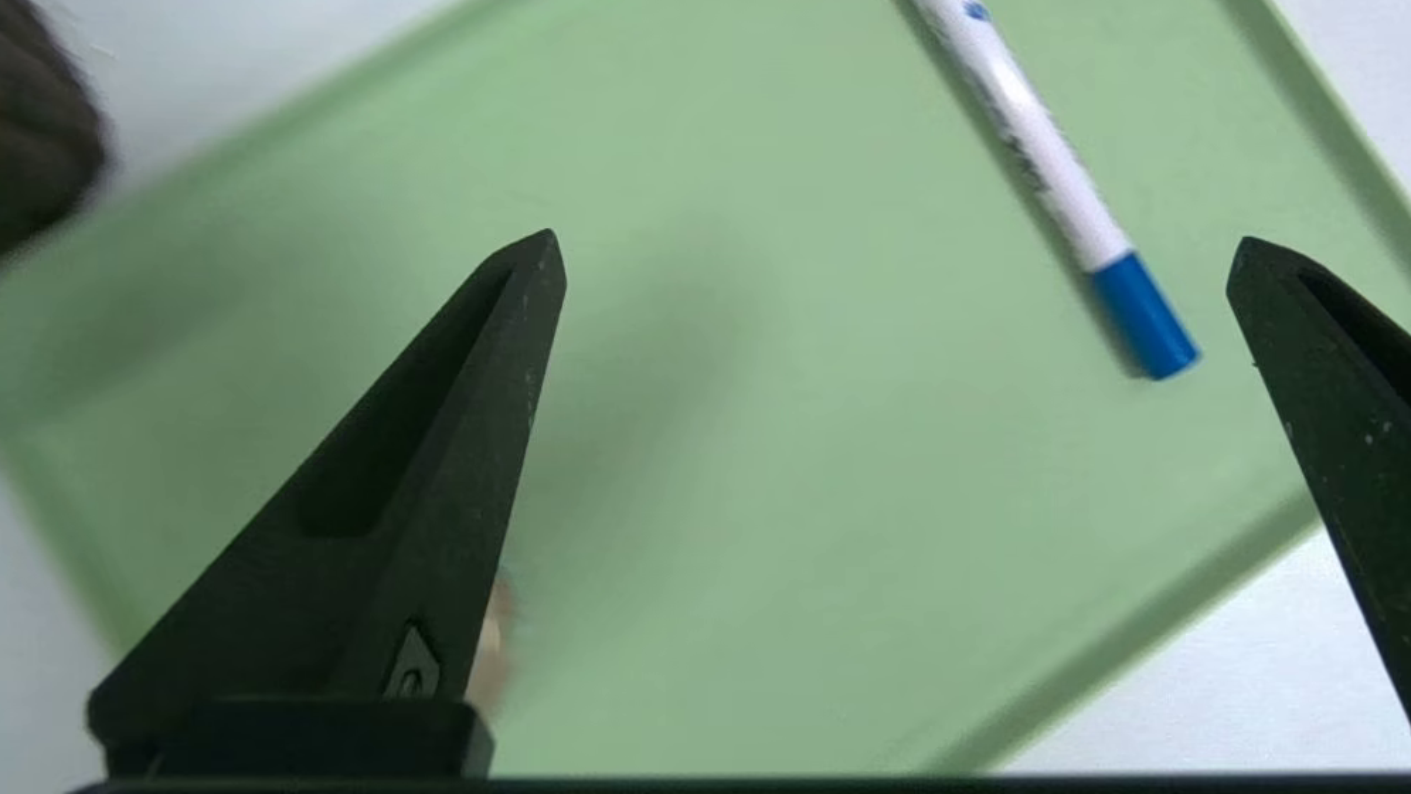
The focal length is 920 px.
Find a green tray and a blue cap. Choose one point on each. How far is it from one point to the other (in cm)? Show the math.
Green tray: at (876, 515), depth ≈ 27.2 cm
Blue cap: at (1153, 335), depth ≈ 26.8 cm
Difference across the image ≈ 9.8 cm
Depth difference = 27.2 - 26.8 = 0.4 cm
Straight-line distance = sqrt(difference across the image^2 + depth difference^2) = sqrt(9.8^2 + 0.4^2) = 9.8 cm
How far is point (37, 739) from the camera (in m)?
0.251
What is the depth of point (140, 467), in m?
0.258
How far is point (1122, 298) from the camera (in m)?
0.270
